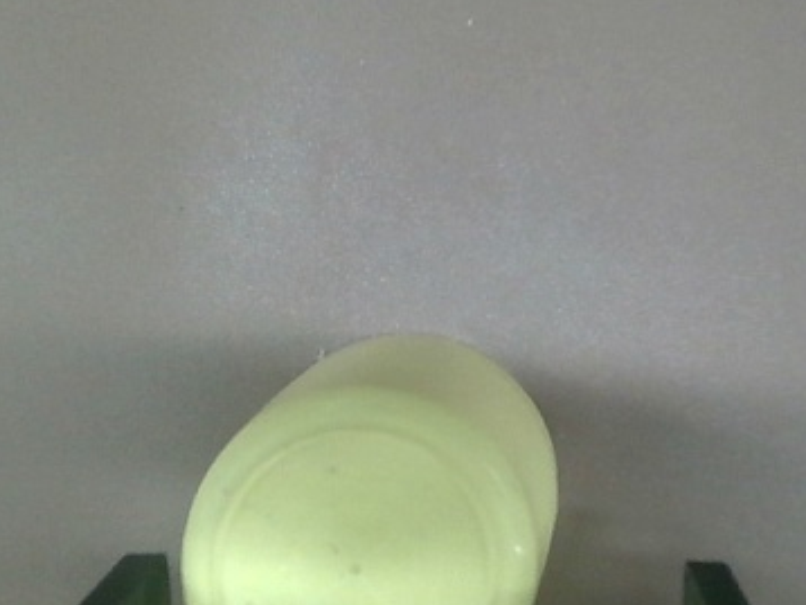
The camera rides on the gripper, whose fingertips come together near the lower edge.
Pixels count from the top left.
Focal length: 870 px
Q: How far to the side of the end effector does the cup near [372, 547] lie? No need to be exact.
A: Left: 8 mm
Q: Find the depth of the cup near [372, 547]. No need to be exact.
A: Roughly 132 mm
